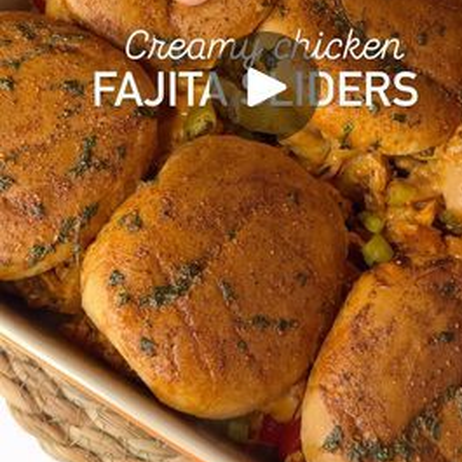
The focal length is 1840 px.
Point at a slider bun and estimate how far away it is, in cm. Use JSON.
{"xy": [218, 276], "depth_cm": 59.6}
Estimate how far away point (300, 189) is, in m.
0.62
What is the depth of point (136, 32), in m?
0.64
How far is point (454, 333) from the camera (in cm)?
61.1
